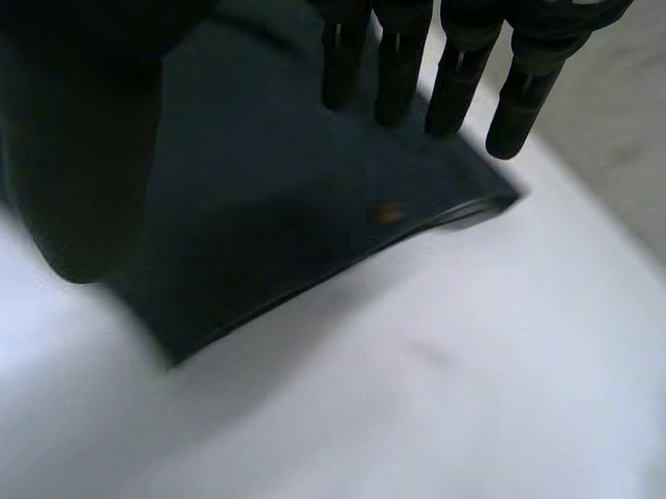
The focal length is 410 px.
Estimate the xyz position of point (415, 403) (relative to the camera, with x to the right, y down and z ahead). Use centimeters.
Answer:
(5.4, 9.9, 25.7)

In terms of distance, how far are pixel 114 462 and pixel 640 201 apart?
70.0 cm

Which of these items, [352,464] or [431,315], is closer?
[352,464]

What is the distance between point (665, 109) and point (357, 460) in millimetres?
611

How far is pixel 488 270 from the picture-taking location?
15.04 inches

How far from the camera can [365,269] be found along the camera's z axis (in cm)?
30.2

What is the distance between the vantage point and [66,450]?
16.5 cm

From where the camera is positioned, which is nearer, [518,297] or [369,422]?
[369,422]

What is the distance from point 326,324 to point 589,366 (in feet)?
0.920

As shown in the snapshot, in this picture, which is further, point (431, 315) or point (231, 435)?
point (431, 315)

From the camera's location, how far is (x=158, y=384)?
0.193m

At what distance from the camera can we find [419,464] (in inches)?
9.33

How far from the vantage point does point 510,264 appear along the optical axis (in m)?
0.408

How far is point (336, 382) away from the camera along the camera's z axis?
236mm

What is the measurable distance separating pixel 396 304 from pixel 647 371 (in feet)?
1.064

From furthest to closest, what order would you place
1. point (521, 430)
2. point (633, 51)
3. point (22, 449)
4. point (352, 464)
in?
1. point (633, 51)
2. point (521, 430)
3. point (352, 464)
4. point (22, 449)

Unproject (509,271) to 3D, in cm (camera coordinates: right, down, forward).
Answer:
(17.6, 2.5, 39.9)

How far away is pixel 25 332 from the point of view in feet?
0.586

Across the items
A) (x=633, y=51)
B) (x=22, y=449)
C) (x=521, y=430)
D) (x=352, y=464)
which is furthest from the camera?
(x=633, y=51)

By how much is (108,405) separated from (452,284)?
262 mm

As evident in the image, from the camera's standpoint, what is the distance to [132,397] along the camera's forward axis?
185 mm

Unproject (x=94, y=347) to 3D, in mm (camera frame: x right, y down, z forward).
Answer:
(-109, 47, 188)

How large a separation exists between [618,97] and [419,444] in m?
0.577
